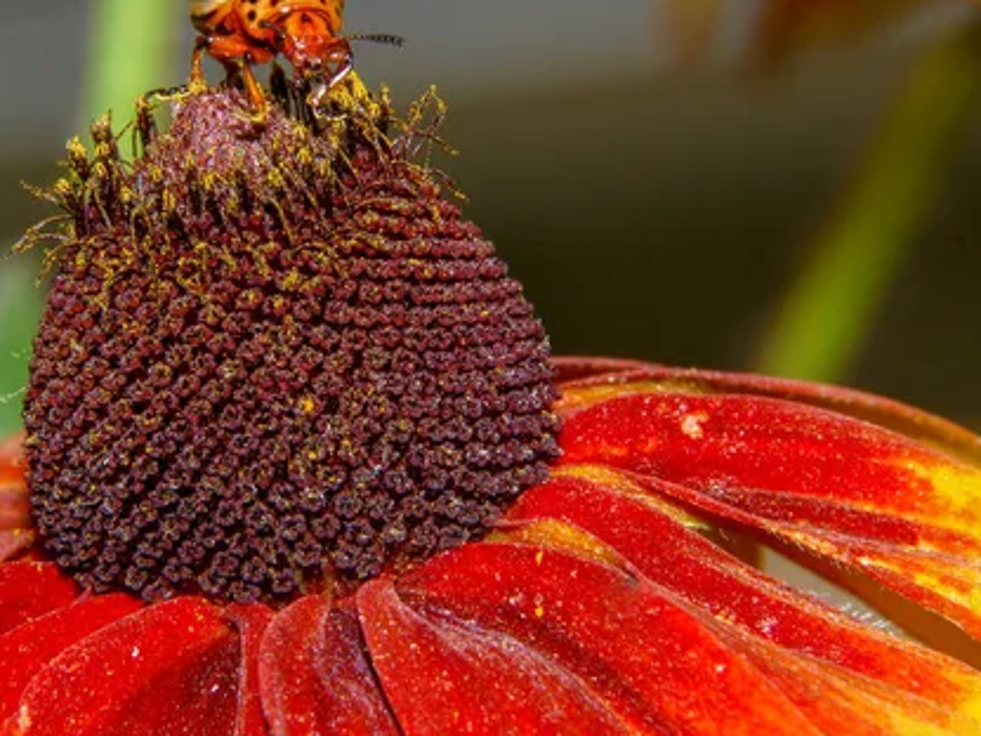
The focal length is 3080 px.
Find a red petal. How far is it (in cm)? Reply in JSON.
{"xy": [762, 609], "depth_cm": 12.2}
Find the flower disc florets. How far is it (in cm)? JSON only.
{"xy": [274, 359], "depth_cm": 12.7}
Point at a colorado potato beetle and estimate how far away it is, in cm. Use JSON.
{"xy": [272, 17], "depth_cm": 13.2}
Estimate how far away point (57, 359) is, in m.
0.13
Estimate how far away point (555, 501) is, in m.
0.13
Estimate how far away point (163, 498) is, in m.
0.13
